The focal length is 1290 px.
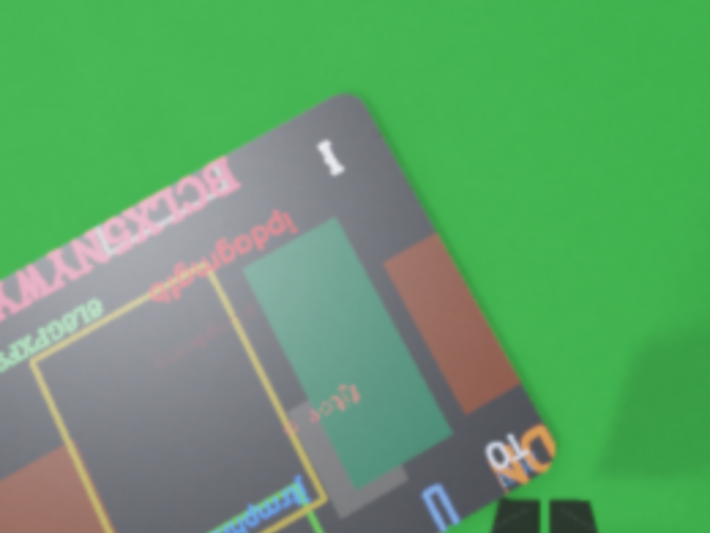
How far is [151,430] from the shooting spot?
16.2 cm

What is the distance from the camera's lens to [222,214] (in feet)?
0.542

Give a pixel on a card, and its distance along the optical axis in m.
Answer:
[140,457], 0.161 m

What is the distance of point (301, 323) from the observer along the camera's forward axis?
0.527 ft

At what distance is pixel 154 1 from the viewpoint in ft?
0.570
